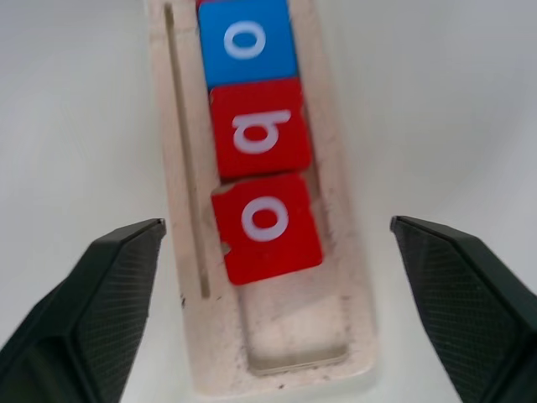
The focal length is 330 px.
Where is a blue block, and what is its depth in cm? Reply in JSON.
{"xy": [247, 34], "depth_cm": 11.5}
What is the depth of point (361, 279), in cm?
10.6
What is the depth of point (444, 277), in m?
0.074
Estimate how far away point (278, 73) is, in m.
0.112
